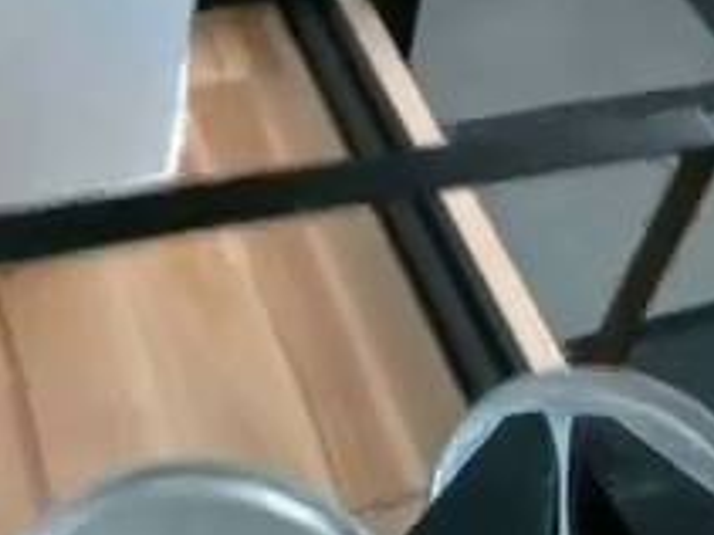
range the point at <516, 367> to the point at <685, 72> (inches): 54.5
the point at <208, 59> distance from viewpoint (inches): 18.3
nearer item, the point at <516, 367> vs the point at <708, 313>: point at <516, 367>
